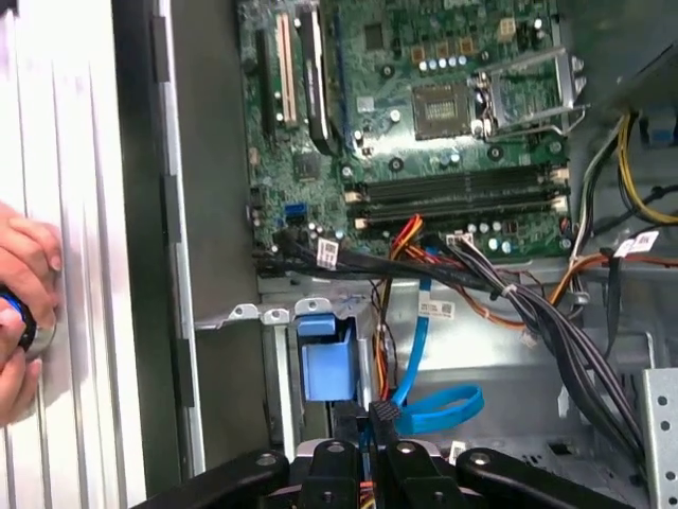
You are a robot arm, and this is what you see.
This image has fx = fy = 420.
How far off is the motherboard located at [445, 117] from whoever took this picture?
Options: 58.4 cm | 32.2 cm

32.2 cm

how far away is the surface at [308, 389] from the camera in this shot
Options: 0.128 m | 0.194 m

0.194 m

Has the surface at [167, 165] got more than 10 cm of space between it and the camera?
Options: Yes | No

Yes

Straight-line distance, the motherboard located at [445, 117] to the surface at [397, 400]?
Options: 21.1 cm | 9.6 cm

21.1 cm

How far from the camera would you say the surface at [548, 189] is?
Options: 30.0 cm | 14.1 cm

30.0 cm

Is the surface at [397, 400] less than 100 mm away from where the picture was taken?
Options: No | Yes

No

